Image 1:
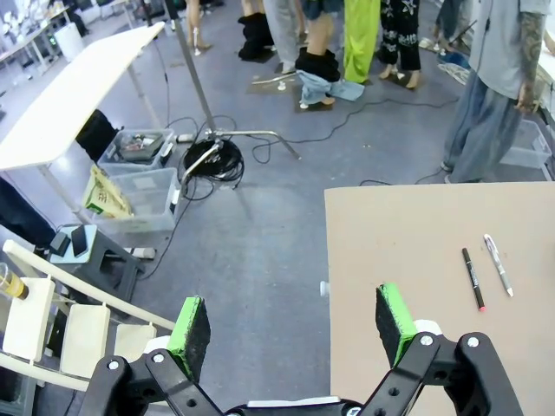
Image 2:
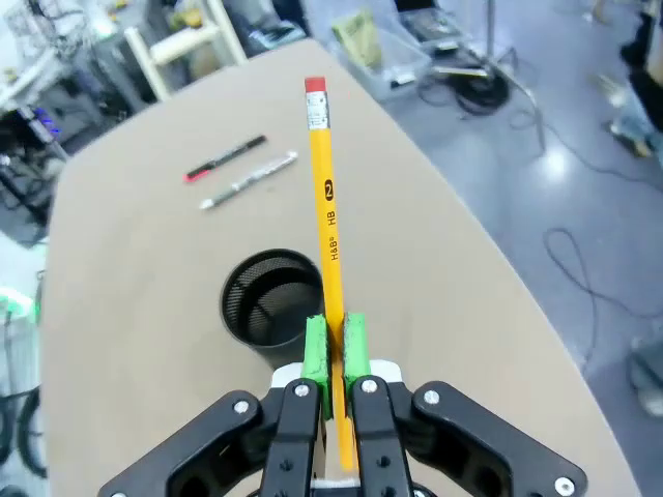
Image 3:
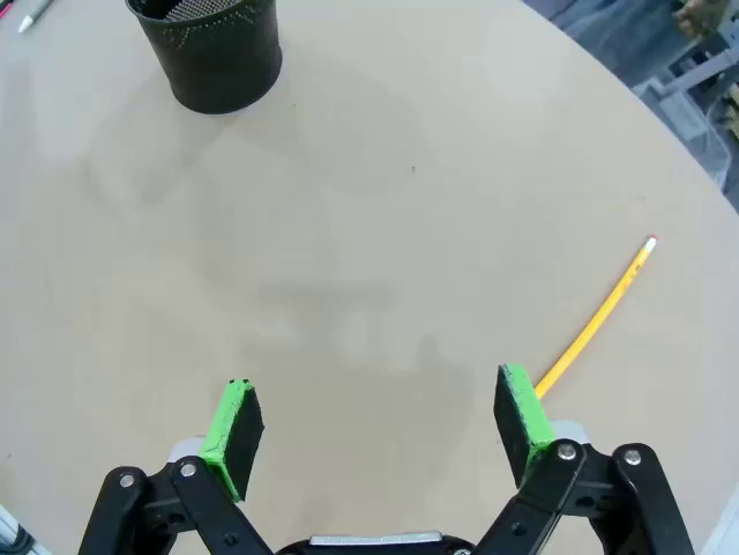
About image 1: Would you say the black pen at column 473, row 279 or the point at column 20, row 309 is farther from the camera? The point at column 20, row 309
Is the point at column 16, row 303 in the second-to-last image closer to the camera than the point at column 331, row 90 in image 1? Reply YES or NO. YES
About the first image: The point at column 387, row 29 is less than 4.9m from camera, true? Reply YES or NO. YES
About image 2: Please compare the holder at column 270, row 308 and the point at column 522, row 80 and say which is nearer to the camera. The holder at column 270, row 308
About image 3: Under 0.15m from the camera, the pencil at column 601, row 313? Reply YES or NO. NO
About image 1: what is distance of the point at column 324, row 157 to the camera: 1.96m
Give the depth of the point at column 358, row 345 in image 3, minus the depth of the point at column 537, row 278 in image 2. -0.99m
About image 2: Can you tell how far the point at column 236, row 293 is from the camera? 0.29m
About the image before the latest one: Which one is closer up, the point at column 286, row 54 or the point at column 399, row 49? The point at column 286, row 54
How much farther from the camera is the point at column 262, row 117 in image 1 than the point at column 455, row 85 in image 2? 0.45m
